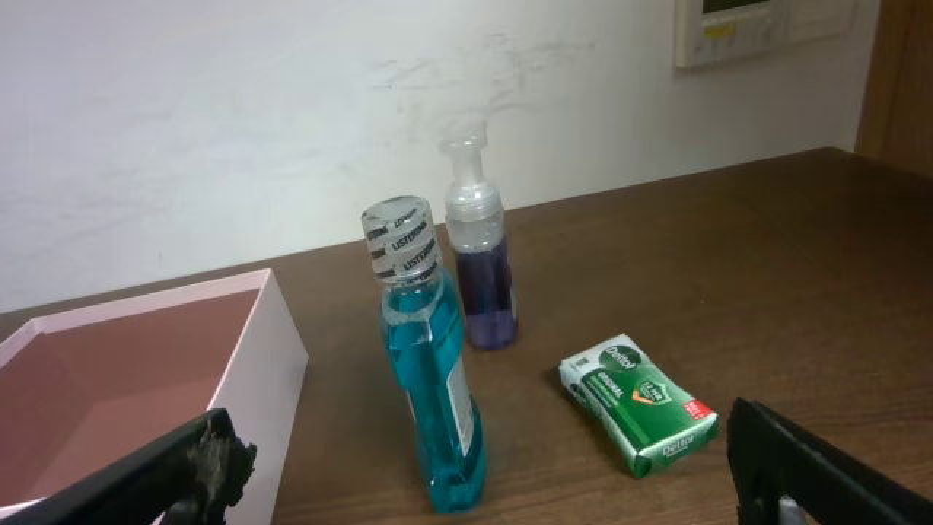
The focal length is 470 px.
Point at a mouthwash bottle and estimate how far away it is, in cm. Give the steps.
Pixel: (423, 325)
Opposite edges: (391, 361), (461, 348)
Size in pixels = √((461 - 391)² + (361 - 348)²) = 71 px
Actual size ≈ 3.4 cm
Distance from the camera = focal length × actual size / size in pixels = 470 × 3.4 / 71 = 22.5 cm
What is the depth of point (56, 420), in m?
0.37
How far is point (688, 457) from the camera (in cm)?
27.4
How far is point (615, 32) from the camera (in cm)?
53.3
